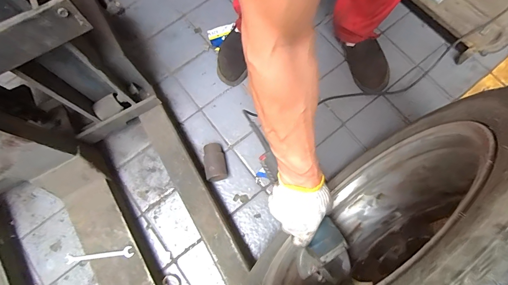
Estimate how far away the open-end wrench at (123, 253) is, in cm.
72.4
